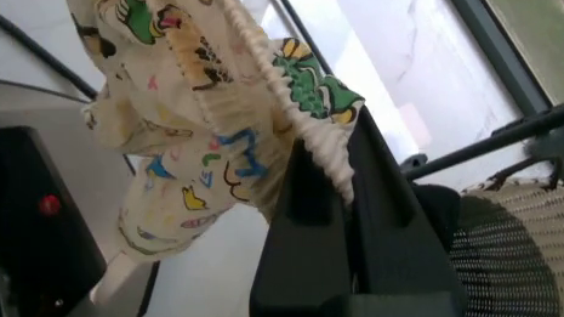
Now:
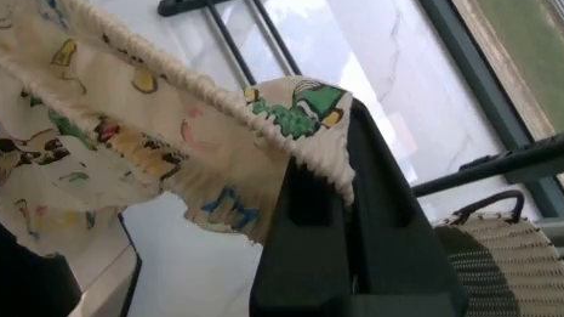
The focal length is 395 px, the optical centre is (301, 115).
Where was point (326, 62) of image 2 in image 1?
[347, 43]
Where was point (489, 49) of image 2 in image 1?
[509, 28]
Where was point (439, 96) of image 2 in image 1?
[460, 73]
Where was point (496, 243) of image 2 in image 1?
[530, 214]
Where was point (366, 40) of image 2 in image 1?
[384, 18]
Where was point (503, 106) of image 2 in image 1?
[527, 82]
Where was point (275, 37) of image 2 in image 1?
[292, 16]
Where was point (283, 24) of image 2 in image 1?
[298, 4]
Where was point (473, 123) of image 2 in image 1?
[496, 100]
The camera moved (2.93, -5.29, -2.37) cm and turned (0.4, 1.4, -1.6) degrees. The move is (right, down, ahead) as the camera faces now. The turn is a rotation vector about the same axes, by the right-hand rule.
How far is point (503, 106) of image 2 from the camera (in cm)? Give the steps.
In image 1: (527, 82)
Lens distortion: small
Corrected for the turn = (527, 82) rotated by (-0.4, -1.4, 1.6) degrees = (515, 91)
Shift in y = 91 - 106 = -15 px
Pixels from centre = 91 - 115 = -24 px
Depth = (focal length × move down - pixels from centre × move ahead) / shift = (395 × (-5.29) - (-24) × (-2.37)) / (-15) = (-2089.55 - 56.88) / (-15) = -2146.43 / (-15) = 143.1 cm
